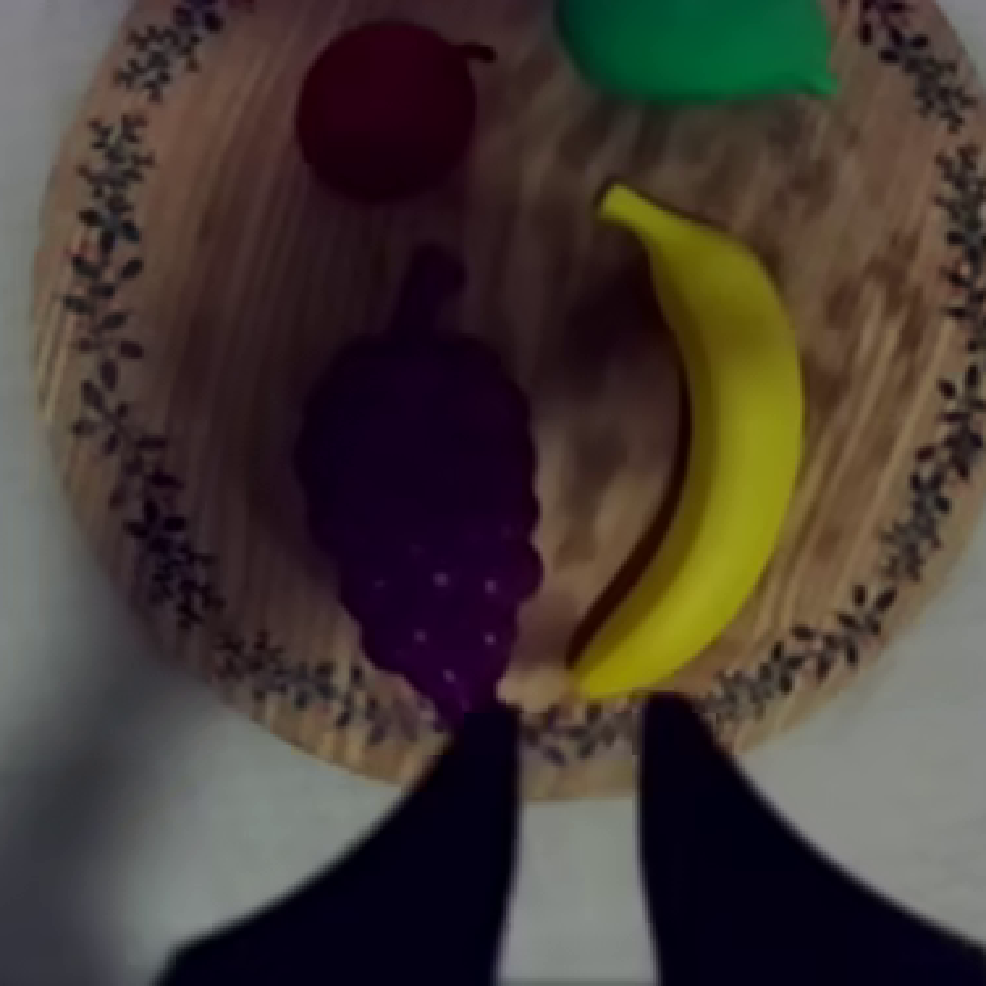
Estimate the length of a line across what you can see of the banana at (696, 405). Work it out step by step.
Physical size ≈ 12.3 cm
Endpoints: (683, 664), (705, 227)
Size in the image = √((705 - 683)² + (664 - 227)²) = 438 px
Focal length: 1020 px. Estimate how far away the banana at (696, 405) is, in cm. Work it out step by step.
Depth = focal length × physical size / size in the image = 1020 × 12.3 / 438 = 28.6 cm
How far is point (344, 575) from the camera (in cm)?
25.8
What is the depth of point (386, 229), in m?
0.271
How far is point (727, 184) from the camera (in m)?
0.289
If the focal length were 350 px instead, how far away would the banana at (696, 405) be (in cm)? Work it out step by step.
Depth = focal length × physical size / size in the image = 350 × 12.3 / 438 = 9.8 cm
